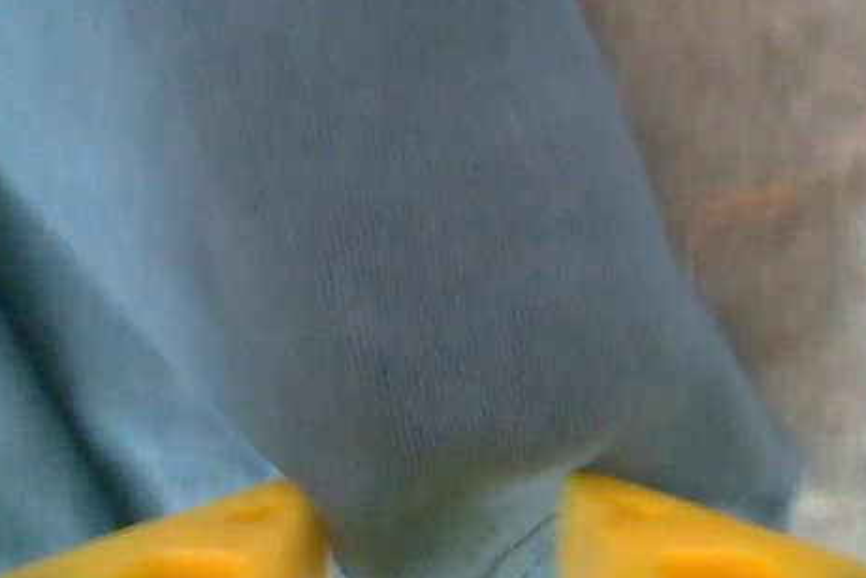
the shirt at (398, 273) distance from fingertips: 1.3 in
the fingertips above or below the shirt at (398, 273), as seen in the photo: below
